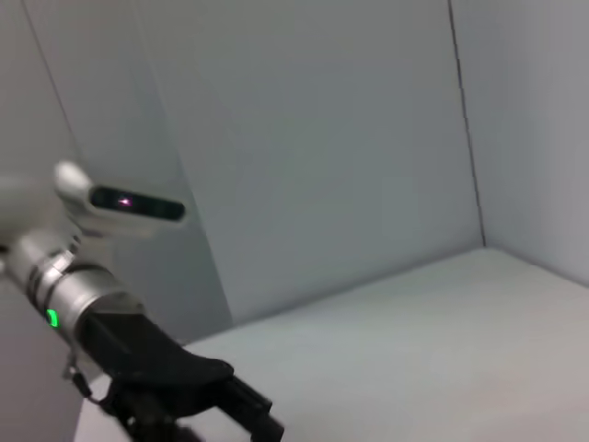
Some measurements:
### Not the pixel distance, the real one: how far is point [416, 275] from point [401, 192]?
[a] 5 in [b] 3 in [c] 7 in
a

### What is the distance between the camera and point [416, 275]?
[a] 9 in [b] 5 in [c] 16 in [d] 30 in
d

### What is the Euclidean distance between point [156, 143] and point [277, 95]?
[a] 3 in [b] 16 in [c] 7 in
b

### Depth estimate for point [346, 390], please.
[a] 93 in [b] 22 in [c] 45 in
b

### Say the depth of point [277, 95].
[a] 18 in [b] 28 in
b

